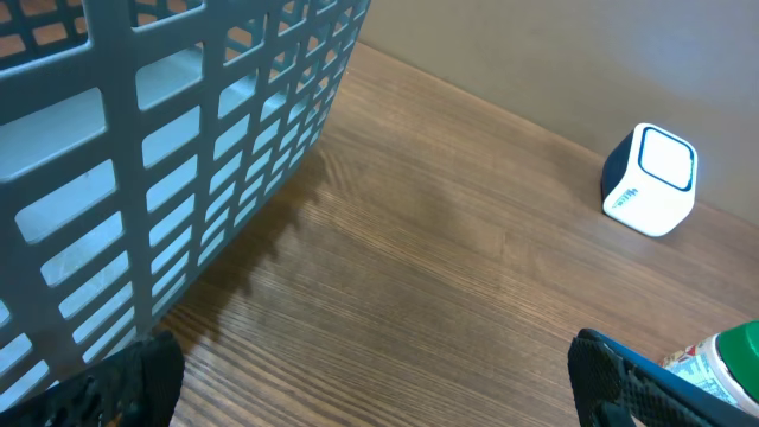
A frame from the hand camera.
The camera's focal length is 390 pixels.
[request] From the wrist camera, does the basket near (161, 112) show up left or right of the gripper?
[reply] left
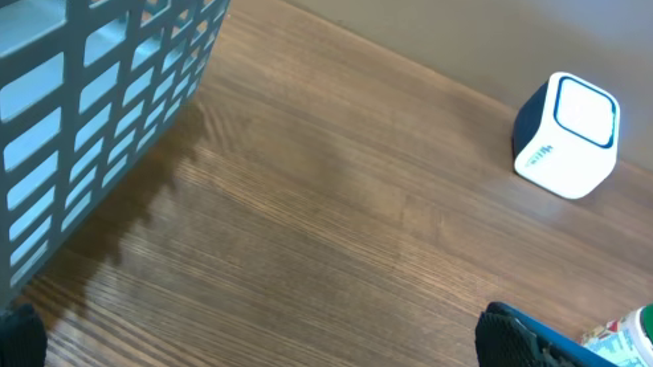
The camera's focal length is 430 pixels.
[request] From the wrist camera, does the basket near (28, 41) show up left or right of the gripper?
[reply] left
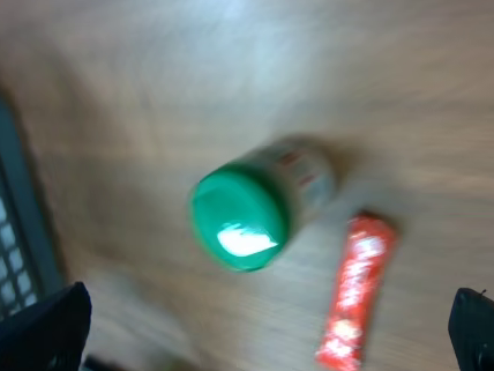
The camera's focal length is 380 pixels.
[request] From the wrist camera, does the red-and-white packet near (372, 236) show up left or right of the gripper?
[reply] right
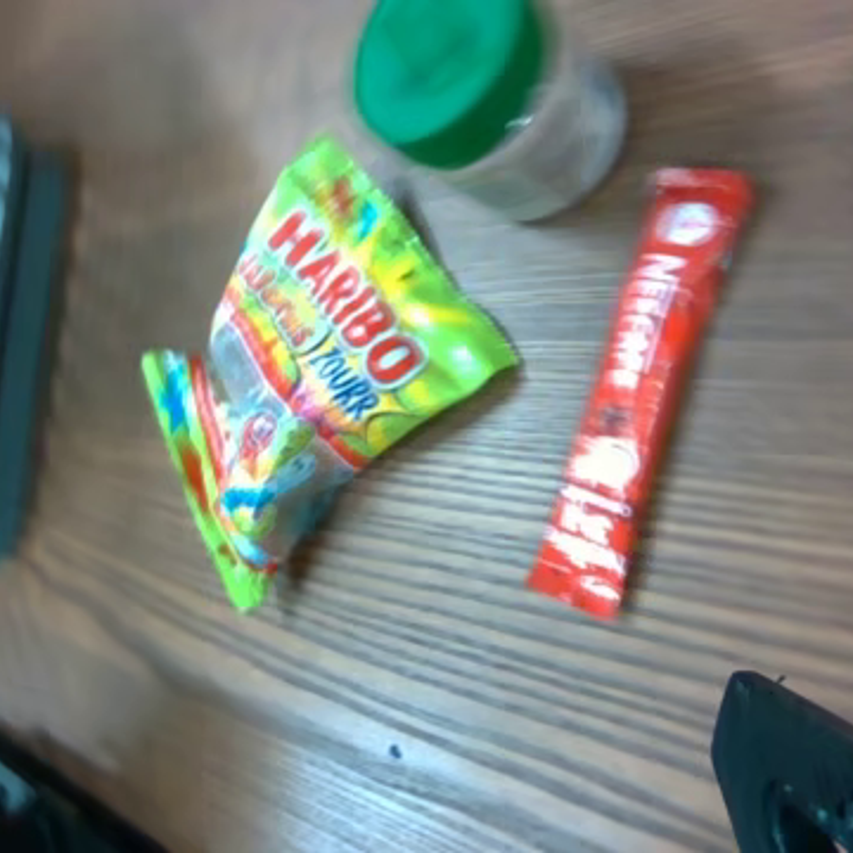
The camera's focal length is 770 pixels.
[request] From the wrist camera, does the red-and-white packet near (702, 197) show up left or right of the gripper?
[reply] right
